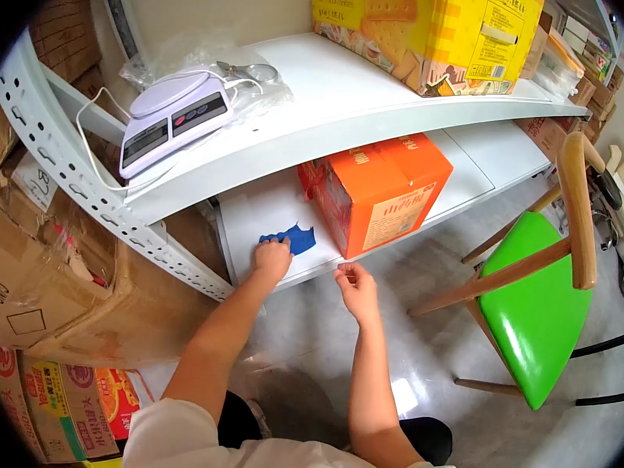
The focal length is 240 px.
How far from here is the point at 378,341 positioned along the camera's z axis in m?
0.37

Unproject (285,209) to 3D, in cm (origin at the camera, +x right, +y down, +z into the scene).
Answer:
(-7.7, -6.9, 68.7)

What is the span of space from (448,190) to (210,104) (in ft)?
2.49

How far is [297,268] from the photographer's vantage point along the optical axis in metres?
0.60

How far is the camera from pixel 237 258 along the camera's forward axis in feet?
2.08

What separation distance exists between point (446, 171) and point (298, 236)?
1.322 ft

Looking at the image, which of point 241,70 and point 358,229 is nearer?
point 241,70

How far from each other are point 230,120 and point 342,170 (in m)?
0.23

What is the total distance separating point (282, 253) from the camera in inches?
20.84

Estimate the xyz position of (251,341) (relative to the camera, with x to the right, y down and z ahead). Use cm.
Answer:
(-21.8, 37.8, 76.8)

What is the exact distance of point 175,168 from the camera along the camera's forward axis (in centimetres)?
21.4

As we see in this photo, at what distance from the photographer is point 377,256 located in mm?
884

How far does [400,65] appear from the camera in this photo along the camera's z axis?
10.17 inches

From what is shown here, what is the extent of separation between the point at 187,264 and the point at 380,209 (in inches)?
13.96

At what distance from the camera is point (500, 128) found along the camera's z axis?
2.597 ft

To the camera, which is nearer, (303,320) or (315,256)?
(315,256)

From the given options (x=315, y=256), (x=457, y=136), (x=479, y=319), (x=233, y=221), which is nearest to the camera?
(x=479, y=319)

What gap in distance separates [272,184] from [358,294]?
45.6 cm

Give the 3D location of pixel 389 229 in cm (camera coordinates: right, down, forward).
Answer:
(17.7, -1.1, 52.9)

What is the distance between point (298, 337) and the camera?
30.19 inches

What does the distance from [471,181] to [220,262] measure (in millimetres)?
929

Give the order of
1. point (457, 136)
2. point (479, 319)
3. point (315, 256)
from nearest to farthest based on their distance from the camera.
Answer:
1. point (479, 319)
2. point (315, 256)
3. point (457, 136)
